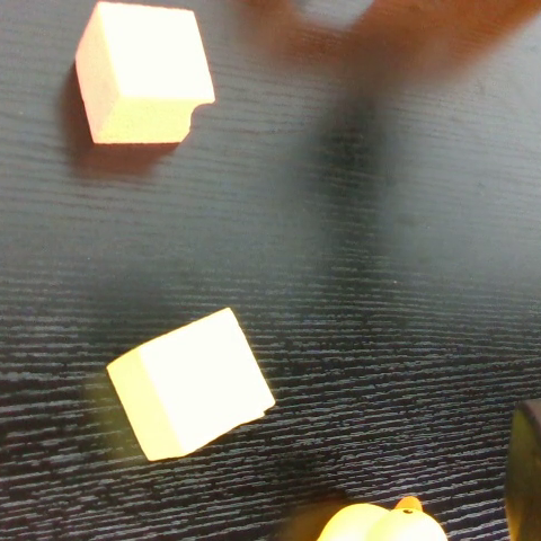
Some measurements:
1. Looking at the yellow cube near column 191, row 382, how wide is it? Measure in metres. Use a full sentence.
The yellow cube near column 191, row 382 is approximately 0.05 metres in width.
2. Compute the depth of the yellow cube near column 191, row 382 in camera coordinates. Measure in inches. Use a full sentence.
The estimated depth of the yellow cube near column 191, row 382 from the camera is 9 inches.
